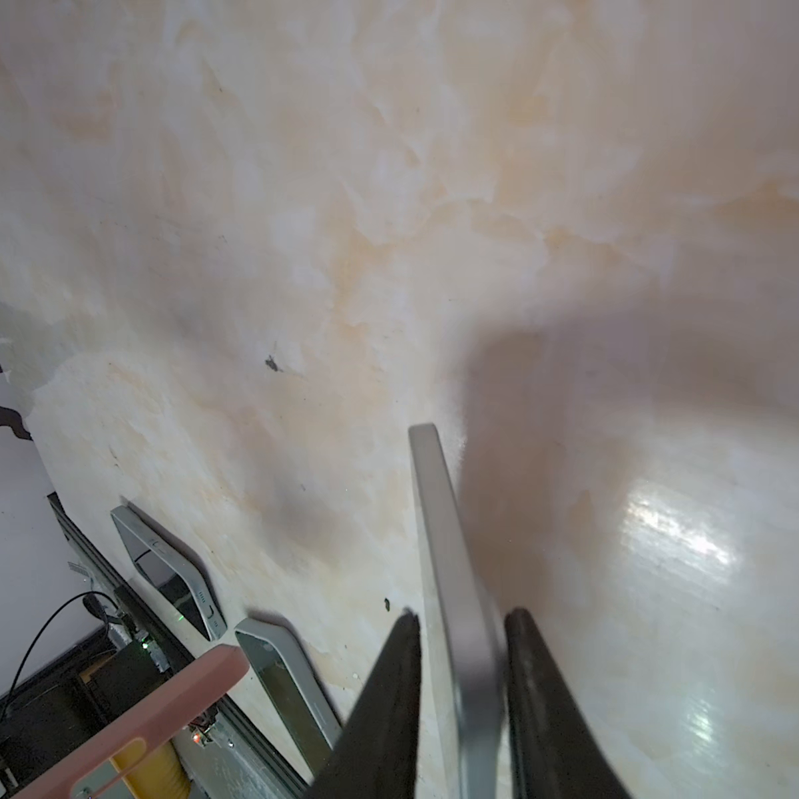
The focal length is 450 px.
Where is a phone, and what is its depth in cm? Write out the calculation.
Position in the image: (165, 570)
Edges: (112, 510), (225, 631)
Apparent size = √((225 - 112)² + (631 - 510)²) = 166 px
True size ≈ 15.2 cm
Distance = focal length · true size / apparent size = 450 · 15.2 / 166 = 41.2 cm
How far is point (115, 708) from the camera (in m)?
0.475
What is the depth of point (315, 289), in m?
0.160
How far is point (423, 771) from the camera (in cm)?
24.6
